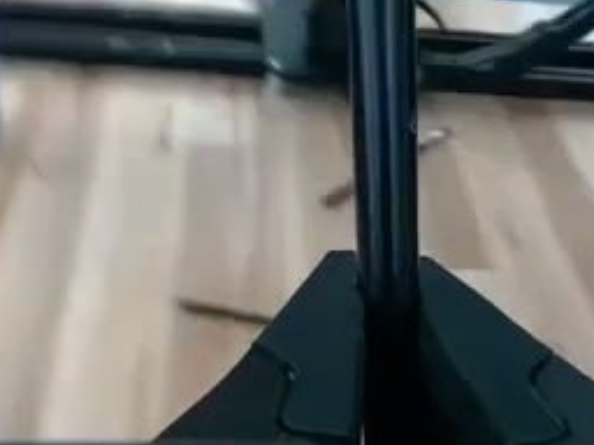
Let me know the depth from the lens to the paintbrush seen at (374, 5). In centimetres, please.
8.0 centimetres

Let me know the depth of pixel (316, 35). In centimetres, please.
59.1 centimetres

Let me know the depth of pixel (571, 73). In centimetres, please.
64.2 centimetres

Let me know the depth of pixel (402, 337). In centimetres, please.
8.7 centimetres

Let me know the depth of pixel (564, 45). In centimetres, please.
60.0 centimetres

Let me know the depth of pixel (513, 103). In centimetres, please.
62.8 centimetres

